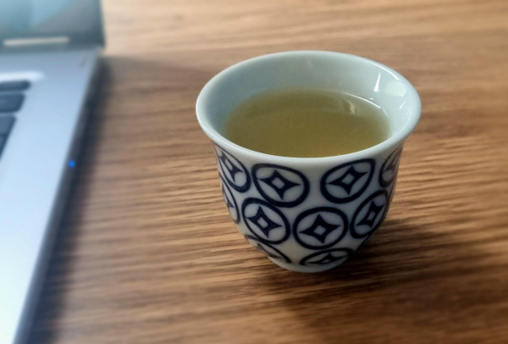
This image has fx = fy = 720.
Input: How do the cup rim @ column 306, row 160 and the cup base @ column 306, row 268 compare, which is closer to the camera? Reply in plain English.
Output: The cup rim is closer.
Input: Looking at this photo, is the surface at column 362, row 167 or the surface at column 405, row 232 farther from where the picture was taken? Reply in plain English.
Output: I think the surface at column 405, row 232.
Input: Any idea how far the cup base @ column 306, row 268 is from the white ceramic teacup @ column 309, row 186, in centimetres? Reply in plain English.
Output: 4.7 cm or so.
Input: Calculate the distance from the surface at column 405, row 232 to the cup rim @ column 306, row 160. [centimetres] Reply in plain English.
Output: Best guess: 7.8 cm.
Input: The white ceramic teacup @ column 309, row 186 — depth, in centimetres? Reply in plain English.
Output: The camera is 22.7 cm from the white ceramic teacup @ column 309, row 186.
